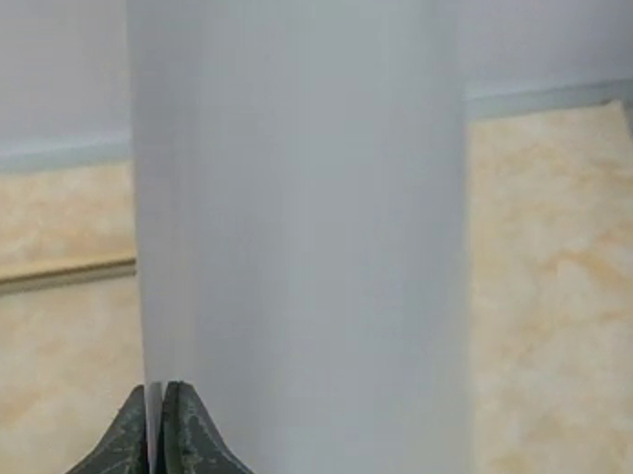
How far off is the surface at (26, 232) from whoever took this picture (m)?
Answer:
0.725m
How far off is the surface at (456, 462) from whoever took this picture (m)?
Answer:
0.569m
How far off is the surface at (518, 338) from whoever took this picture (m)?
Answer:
0.641m
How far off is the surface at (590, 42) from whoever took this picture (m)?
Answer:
0.741m
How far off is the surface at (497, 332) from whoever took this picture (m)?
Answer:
0.644m
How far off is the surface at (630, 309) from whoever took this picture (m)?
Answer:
0.648m
